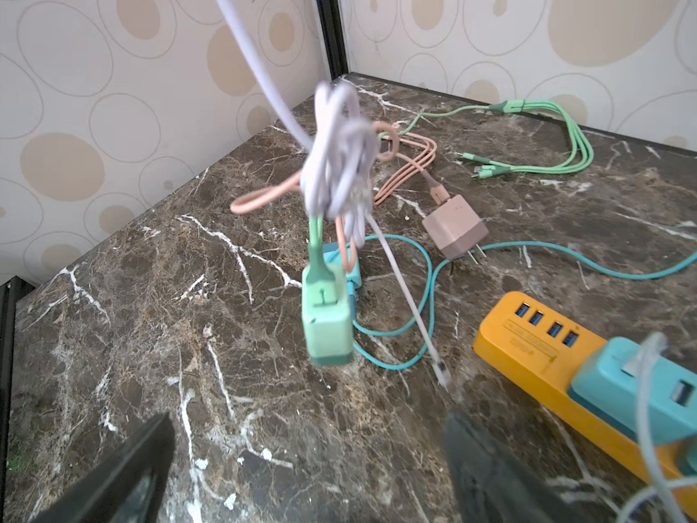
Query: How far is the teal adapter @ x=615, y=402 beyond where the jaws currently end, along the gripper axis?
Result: 4.1 centimetres
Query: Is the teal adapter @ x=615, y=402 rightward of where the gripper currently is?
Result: yes
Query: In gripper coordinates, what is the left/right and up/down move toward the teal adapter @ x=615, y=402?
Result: 16.2 centimetres right, 4.4 centimetres down
